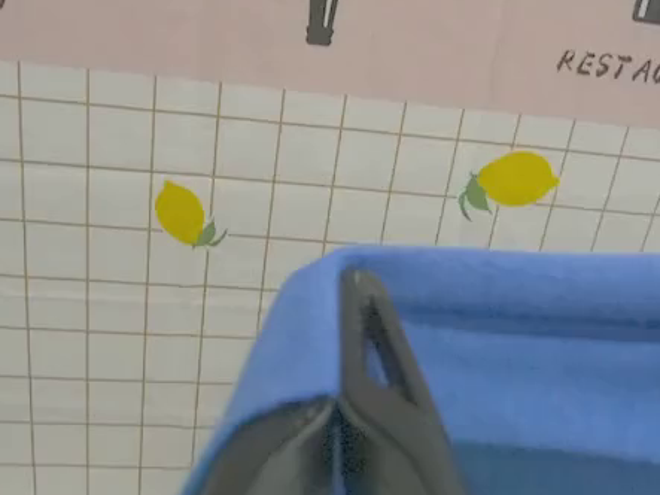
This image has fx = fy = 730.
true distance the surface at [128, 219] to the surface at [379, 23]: 26.0 centimeters
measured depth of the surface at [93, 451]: 70.7 centimeters
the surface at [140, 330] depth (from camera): 65.9 centimeters
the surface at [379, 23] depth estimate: 58.1 centimeters
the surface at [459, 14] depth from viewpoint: 59.0 centimeters
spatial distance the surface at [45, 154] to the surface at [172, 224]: 11.6 centimeters
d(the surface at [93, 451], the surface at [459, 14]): 52.1 centimeters
